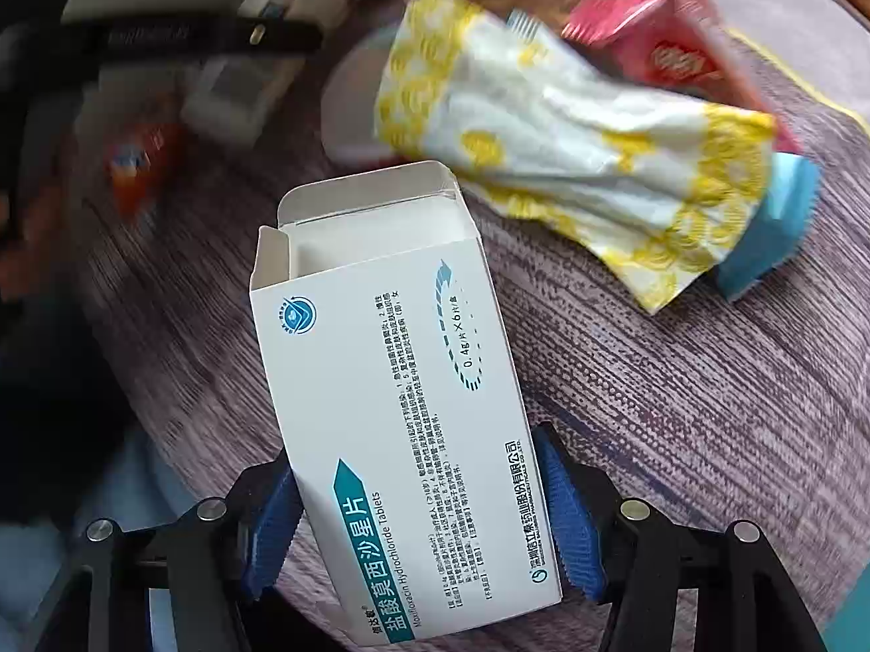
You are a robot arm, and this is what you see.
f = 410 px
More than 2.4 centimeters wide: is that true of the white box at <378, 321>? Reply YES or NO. YES.
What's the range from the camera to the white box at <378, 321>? The camera is 9.8 centimeters from the white box at <378, 321>.
